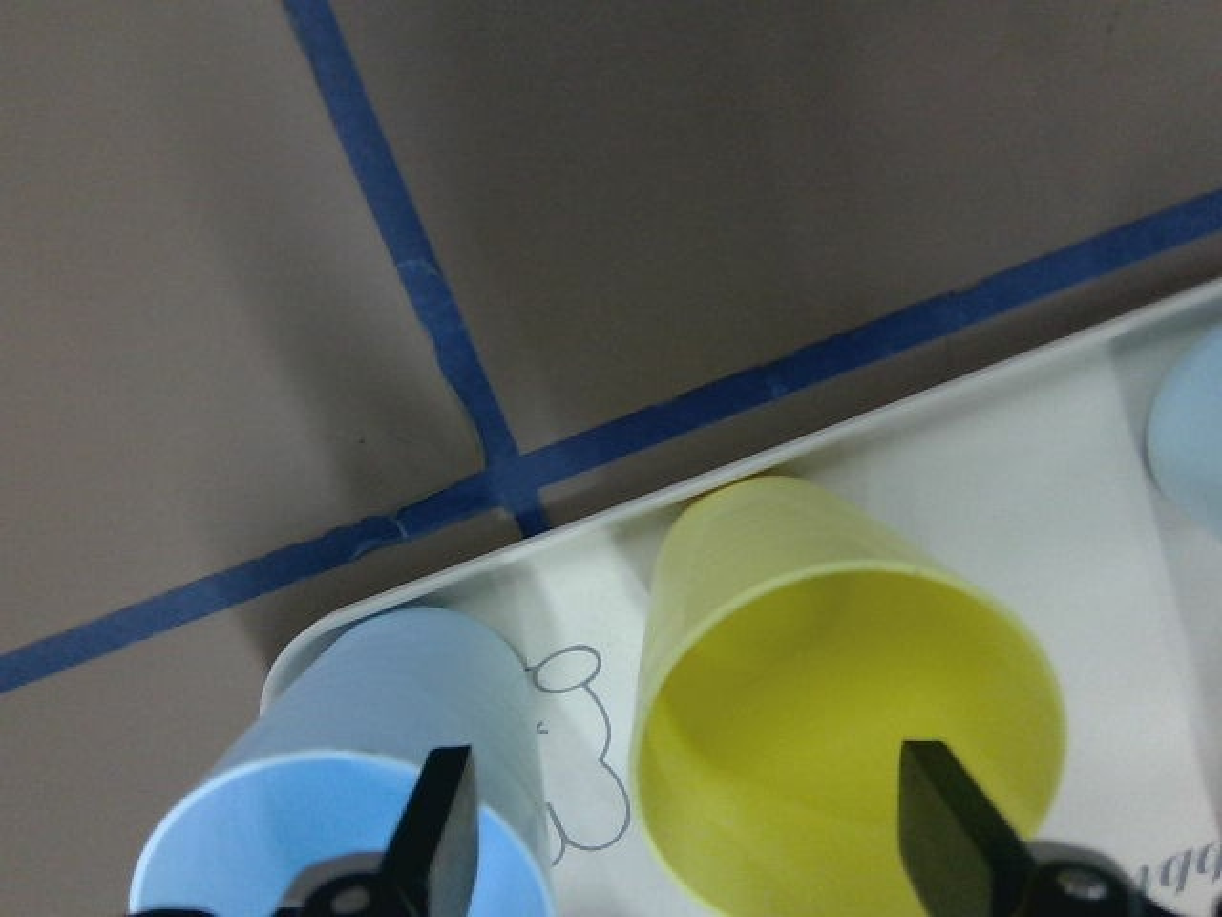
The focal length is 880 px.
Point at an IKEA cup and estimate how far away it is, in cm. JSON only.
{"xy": [812, 644], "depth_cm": 22.8}
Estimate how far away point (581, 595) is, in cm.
23.6
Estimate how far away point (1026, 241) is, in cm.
21.8
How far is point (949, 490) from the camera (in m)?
0.23
